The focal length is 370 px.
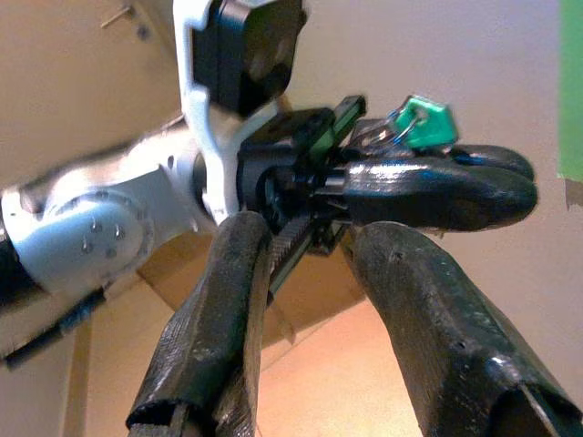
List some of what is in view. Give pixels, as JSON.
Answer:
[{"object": "green key", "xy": [424, 123]}]

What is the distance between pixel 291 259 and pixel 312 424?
0.92 m

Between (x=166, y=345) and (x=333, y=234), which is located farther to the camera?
(x=333, y=234)

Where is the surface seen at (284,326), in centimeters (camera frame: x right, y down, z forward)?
(-2.1, 31.8, 103.5)

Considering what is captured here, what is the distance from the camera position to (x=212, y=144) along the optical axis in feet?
0.50

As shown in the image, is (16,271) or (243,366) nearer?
(243,366)

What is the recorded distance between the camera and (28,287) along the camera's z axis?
0.20 meters

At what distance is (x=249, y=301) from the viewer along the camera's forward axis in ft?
0.22

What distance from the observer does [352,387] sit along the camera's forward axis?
3.066 feet

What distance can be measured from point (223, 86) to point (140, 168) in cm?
8.5

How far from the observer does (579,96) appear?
27.3 centimetres

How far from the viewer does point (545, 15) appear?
0.26 metres

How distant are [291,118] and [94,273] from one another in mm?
141

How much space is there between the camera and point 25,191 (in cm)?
20.2

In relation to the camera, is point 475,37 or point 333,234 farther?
point 475,37

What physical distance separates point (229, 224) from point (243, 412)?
4.6cm

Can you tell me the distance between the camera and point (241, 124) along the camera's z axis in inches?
6.26

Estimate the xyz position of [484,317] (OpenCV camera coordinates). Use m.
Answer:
(0.032, 0.017, 0.061)
